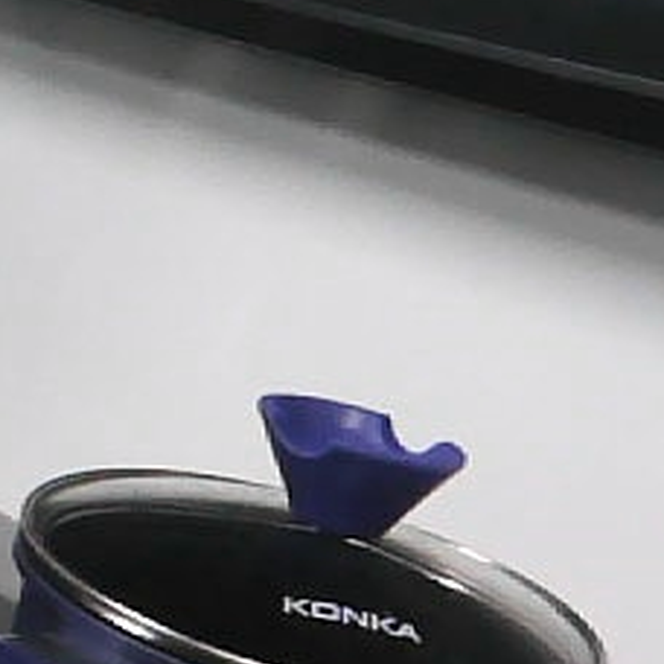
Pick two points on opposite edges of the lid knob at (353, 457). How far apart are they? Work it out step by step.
Physical size ≈ 3.7 cm
Endpoints: (327, 535), (369, 411)
Size in pixels = sqrt((369 - 327)^2 + (535 - 411)^2) = 131 px
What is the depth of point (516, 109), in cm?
59.4
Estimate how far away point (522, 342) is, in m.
0.674
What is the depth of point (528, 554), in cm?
67.7
